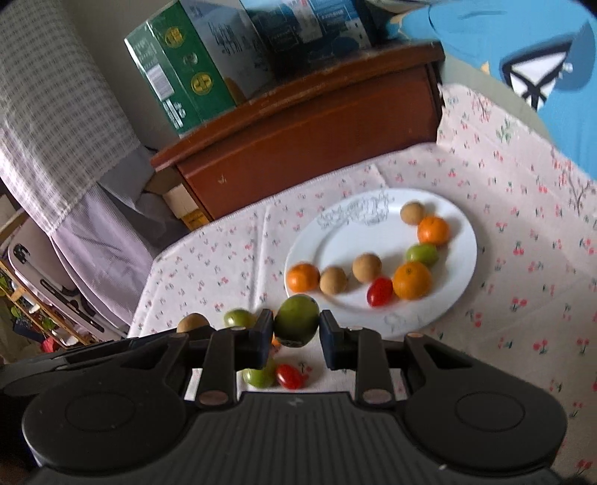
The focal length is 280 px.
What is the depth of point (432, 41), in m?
0.275
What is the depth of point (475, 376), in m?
0.056
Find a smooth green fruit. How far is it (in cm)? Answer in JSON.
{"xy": [297, 325], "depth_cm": 13.5}
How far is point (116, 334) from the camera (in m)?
0.783
